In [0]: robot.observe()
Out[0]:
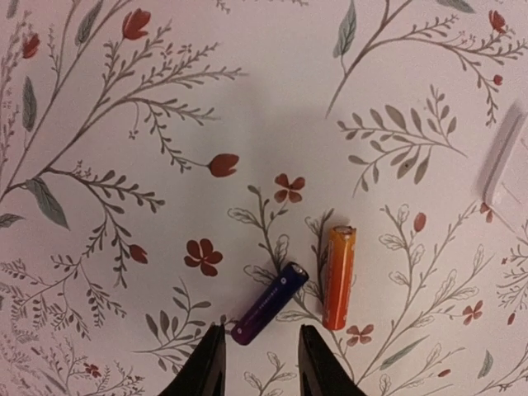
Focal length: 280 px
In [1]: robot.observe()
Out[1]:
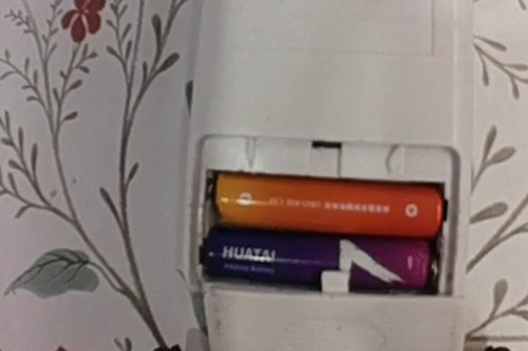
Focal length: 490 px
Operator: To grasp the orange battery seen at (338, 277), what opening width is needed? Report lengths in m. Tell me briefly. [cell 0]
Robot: It's about 0.010 m across.
